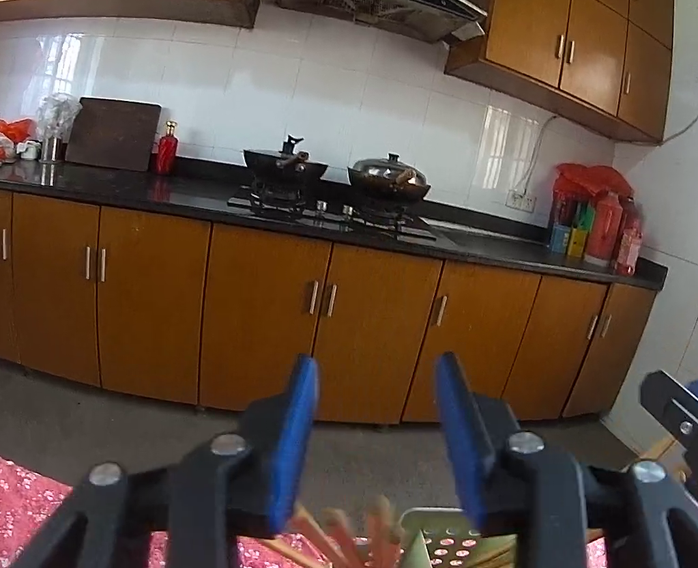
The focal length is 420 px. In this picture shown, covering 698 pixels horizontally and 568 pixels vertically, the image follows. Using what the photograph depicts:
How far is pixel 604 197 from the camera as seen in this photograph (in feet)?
5.59

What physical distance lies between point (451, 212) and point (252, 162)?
0.99 m

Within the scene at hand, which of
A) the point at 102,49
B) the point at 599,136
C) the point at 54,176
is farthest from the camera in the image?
the point at 599,136

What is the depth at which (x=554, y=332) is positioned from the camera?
1575mm

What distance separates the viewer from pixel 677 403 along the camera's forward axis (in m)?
0.14

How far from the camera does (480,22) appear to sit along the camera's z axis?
137.7cm

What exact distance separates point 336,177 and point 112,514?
1828mm

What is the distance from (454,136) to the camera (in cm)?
184.4

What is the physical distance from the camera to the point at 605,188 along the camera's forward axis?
173.9 cm

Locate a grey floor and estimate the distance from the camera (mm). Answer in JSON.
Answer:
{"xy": [38, 399], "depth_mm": 1217}

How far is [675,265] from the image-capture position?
154.1cm

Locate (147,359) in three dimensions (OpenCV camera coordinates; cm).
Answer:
(-71.3, 27.0, 134.3)

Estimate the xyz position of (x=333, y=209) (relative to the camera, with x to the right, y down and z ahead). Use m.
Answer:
(-0.055, -0.266, 1.495)

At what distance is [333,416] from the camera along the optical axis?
1.54 m

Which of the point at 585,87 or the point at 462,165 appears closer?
the point at 585,87

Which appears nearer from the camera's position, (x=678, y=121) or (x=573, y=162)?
(x=678, y=121)

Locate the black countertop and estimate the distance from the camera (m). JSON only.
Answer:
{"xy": [175, 194], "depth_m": 1.325}

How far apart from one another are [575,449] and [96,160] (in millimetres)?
2500

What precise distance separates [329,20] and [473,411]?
192.6 cm
